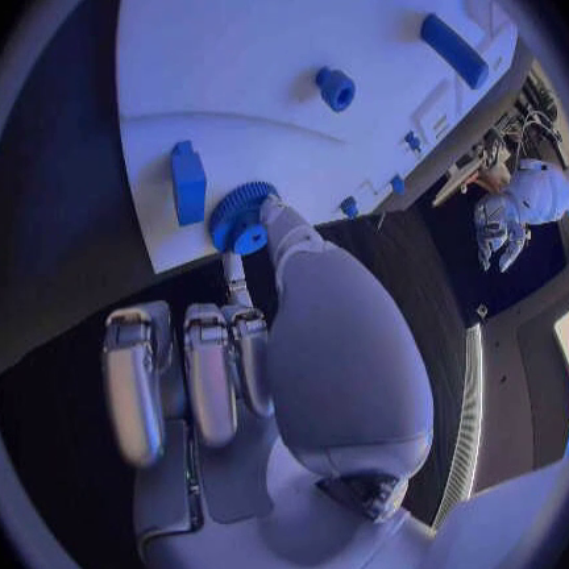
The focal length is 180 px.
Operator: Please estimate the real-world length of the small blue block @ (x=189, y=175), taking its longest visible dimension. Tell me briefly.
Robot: The overall length of the small blue block @ (x=189, y=175) works out to 3.0 centimetres.
